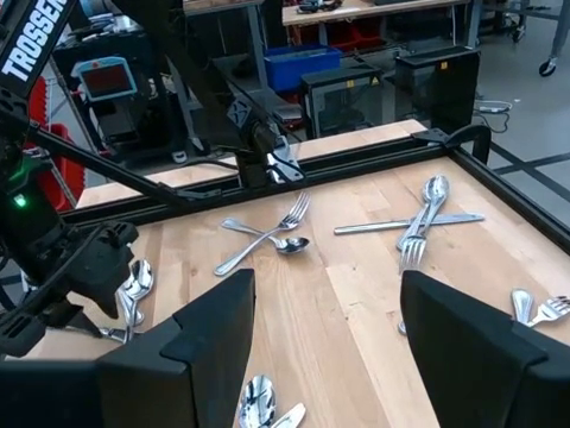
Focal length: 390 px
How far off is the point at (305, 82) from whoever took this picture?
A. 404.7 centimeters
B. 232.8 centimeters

B.

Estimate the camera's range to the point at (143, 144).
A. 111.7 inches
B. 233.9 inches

A.

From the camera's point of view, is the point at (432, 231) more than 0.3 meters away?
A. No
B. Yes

B.

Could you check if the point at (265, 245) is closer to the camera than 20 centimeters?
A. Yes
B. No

B.

